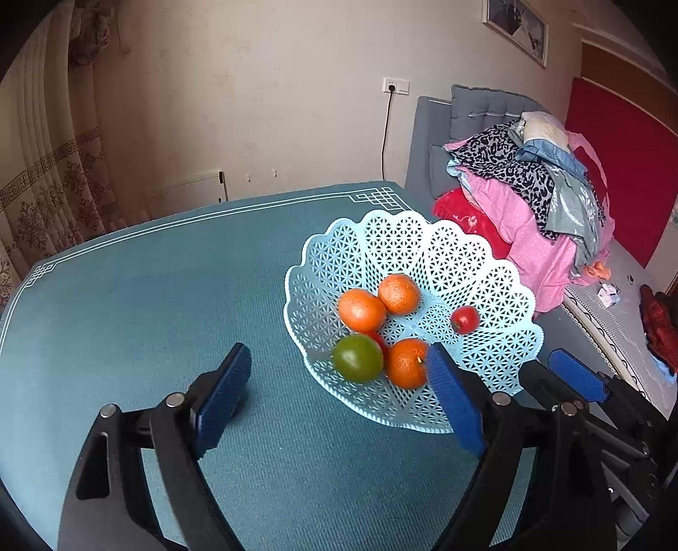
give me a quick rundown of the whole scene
A pale blue openwork basket holding some fruit sits on a table with a teal cover, and black gripper fingers with blue pads reach in from the bottom. Behind it are a plain wall with an outlet and a patterned curtain on the left. On the right, clothes are heaped on grey furniture.
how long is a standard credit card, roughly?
About 85.6 mm
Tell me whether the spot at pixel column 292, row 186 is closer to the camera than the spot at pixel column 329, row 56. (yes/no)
no
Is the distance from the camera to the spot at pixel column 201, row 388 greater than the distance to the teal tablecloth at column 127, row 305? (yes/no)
no
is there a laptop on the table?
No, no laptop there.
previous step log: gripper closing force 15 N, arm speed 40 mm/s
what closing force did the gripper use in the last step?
The gripper closed with a force of 15 N.
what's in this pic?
A light blue lattice basket of fruit on a teal-covered table, with black gripper fingers in front and a pile of clothes behind.
